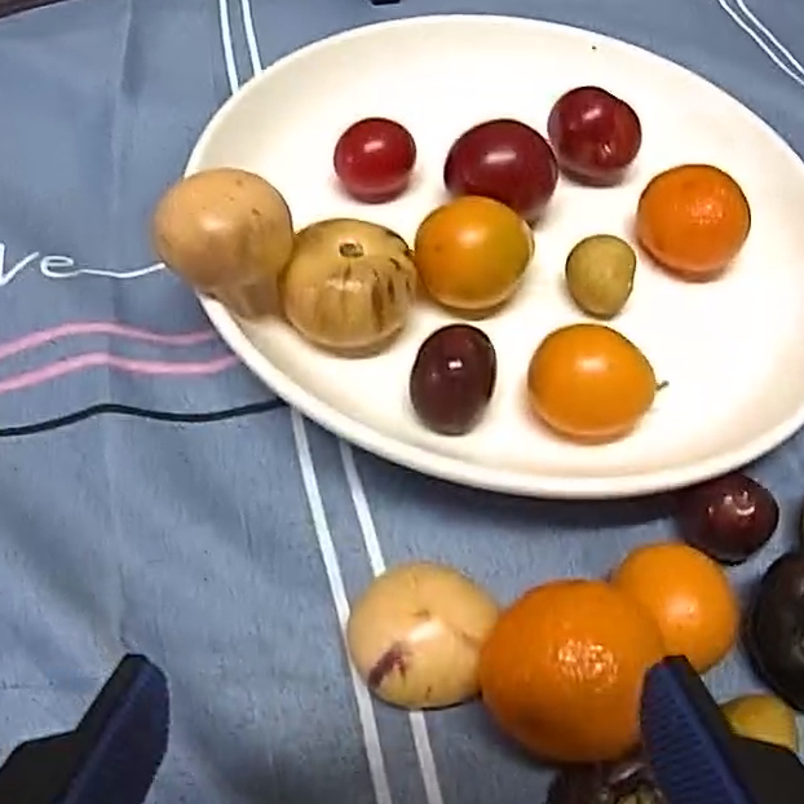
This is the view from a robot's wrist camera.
> For the small orange near 569,653 to come late in a sideways sweep across the picture, which side should the sweep start on, left or right?
A) left B) right
A
> Sweeping sideways from the photo's centre, which direction gets you to the small orange near 569,653 before you hit the edge, right or left?
A) right B) left
A
> If I push the white plate near 749,349 from its right side, will it move toward the centre or away from the centre of the photo?
A) toward the centre B) away from the centre
A
